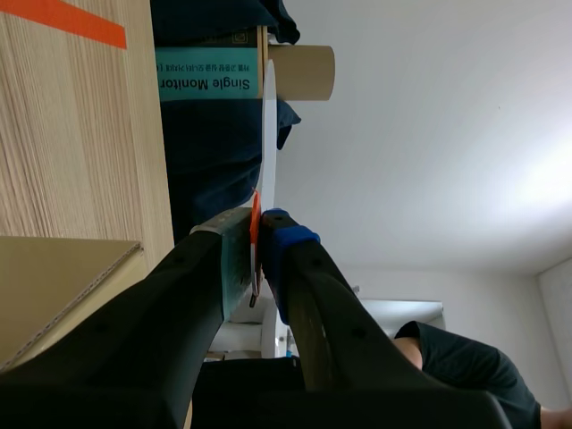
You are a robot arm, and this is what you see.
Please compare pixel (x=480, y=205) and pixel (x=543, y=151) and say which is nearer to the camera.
Pixel (x=543, y=151)
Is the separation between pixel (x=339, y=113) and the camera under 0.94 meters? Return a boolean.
False
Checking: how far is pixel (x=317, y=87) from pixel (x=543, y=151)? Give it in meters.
1.19 meters
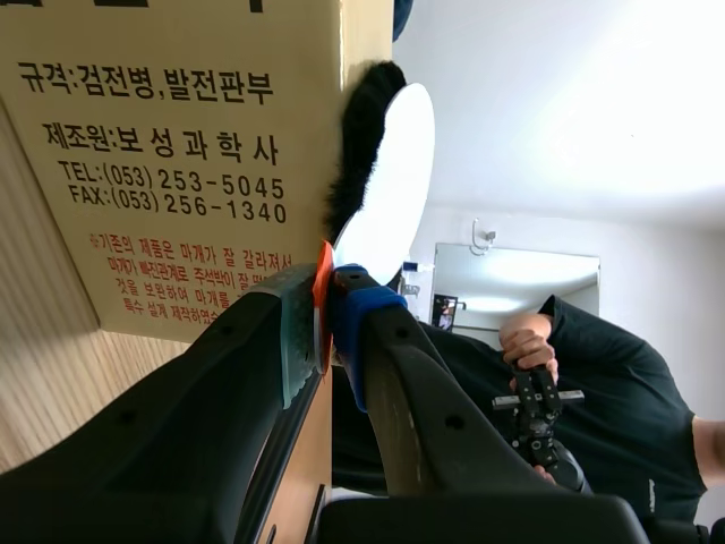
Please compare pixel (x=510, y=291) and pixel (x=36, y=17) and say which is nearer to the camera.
Pixel (x=36, y=17)
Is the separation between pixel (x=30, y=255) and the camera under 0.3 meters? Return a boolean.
True
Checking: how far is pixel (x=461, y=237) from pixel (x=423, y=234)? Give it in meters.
0.23 meters
